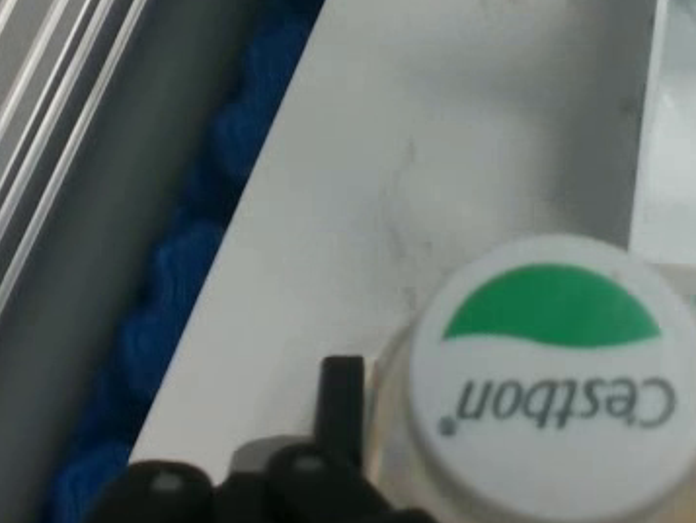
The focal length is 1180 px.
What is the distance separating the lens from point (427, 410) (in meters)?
0.148

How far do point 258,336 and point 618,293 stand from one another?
0.354 metres

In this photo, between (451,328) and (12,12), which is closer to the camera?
(451,328)

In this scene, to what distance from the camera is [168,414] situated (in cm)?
49.9

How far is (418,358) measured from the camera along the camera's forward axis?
153 millimetres

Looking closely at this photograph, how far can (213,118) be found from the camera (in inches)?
29.87

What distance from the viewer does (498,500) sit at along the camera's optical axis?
141 millimetres

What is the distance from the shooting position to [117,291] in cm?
73.1

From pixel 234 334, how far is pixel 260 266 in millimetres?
32

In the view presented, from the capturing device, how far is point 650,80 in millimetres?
421

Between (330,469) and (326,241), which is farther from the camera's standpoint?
(326,241)

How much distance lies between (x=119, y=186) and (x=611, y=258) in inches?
22.77

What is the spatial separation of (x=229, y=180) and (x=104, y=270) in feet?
0.309

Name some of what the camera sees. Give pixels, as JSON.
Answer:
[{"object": "cap", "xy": [560, 387]}]

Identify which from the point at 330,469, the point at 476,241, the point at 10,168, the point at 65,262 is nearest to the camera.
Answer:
the point at 330,469

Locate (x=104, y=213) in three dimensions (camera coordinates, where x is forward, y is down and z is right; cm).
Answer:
(70.3, -2.9, -14.6)

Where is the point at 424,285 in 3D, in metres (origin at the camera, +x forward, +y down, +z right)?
(0.493, 0.010, 0.032)

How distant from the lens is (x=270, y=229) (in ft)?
1.688
